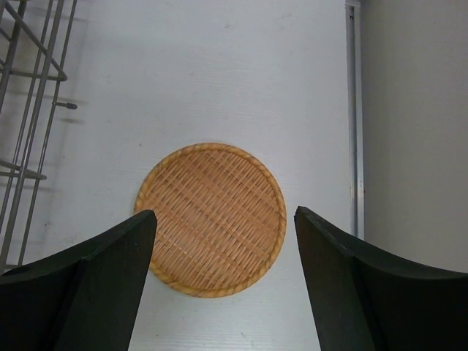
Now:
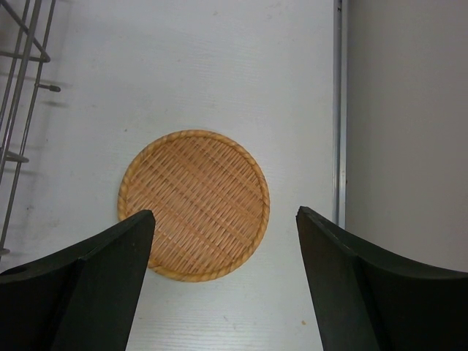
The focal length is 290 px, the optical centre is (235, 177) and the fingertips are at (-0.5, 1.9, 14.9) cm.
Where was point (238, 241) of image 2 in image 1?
[255, 255]
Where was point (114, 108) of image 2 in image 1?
[128, 123]
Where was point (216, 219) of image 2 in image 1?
[232, 232]
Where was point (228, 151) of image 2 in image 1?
[243, 163]
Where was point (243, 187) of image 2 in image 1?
[258, 200]
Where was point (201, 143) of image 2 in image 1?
[215, 156]
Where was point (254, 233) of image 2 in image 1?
[271, 247]
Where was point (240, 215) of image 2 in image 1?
[256, 229]
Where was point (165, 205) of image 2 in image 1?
[180, 219]
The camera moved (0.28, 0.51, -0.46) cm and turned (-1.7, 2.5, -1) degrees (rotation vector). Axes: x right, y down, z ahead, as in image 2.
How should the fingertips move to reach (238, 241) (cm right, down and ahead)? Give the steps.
Match in image 1: (255, 255)
Lens distortion: small
Without the rotation = (255, 255) rotated by (1.7, -2.5, 1) degrees = (241, 246)
Parallax in y = 246 - 241 = 5 px, too small to triangulate
Depth ≈ 35.0 cm
Right of the camera = (x - centre x) · depth / focal length = (238 - 235) · 35.0 / 290 = 0.4 cm
Down from the camera = (y - centre y) · depth / focal length = (241 - 177) · 35.0 / 290 = 7.7 cm
From the fingertips = (right, down, depth) - fingertips = (0.4, 7.7, 35.0) - (-0.5, 1.9, 14.9) = (0.9, 5.8, 20.1) cm
Between the fingers? no
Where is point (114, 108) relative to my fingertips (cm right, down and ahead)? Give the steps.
Match in image 1: (128, 123)
Lens distortion: small
Without the rotation = (128, 123) rotated by (1.7, -2.5, 1) degrees = (114, 111)
Parallax in y = 111 - 108 = 3 px, too small to triangulate
Depth ≈ 35.2 cm
Right of the camera ≈ -14.8 cm
Down from the camera ≈ -8.5 cm
From the fingertips = (right, down, depth) - fingertips = (-14.8, -8.5, 35.2) - (-0.5, 1.9, 14.9) = (-14.3, -10.4, 20.3) cm
Between the fingers? no
